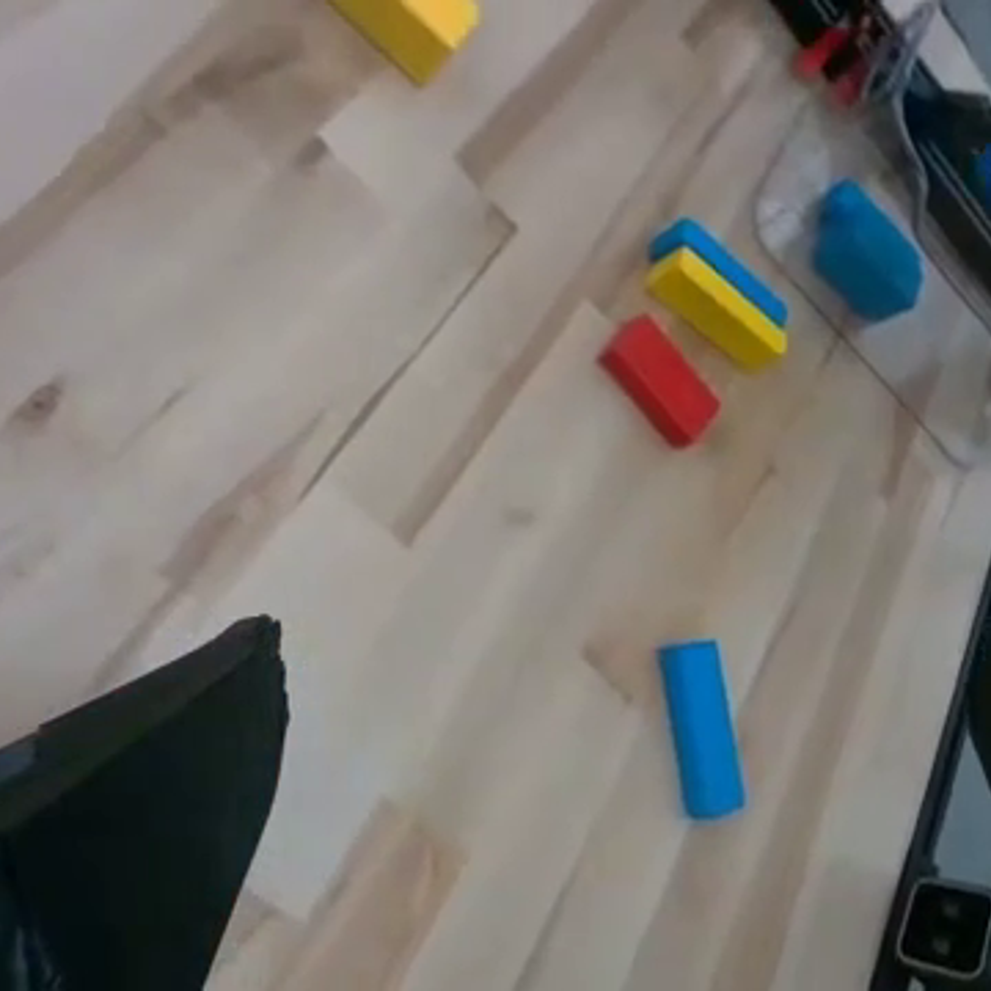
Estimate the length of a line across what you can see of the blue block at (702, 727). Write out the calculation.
Actual size ≈ 7.6 cm
Endpoints: (687, 642), (718, 815)
Apparent size = sqrt((718 - 687)^2 + (815 - 642)^2) = 176 px
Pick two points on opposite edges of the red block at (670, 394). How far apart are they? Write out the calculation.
Actual size ≈ 6.2 cm
Endpoints: (620, 331), (701, 432)
Apparent size = sqrt((701 - 620)^2 + (432 - 331)^2) = 129 px
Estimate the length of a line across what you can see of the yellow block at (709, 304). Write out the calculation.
Actual size ≈ 7.8 cm
Endpoints: (661, 263), (774, 359)
Apparent size = sqrt((774 - 661)^2 + (359 - 263)^2) = 148 px
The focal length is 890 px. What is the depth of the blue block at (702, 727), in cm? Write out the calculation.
Depth = focal length * actual size / apparent size = 890 * 7.6 / 176 = 38.4 cm
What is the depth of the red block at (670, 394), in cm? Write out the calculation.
Depth = focal length * actual size / apparent size = 890 * 6.2 / 129 = 42.8 cm
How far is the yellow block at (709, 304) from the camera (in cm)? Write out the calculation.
Depth = focal length * actual size / apparent size = 890 * 7.8 / 148 = 46.9 cm
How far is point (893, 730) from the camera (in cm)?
48.5
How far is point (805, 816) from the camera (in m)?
0.44
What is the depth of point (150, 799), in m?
0.07
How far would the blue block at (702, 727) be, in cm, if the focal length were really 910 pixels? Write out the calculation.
Depth = focal length * actual size / apparent size = 910 * 7.6 / 176 = 39.3 cm
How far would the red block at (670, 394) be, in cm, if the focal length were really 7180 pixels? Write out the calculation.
Depth = focal length * actual size / apparent size = 7180 * 6.2 / 129 = 345.1 cm
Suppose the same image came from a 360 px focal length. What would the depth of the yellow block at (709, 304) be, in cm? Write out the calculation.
Depth = focal length * actual size / apparent size = 360 * 7.8 / 148 = 19.0 cm
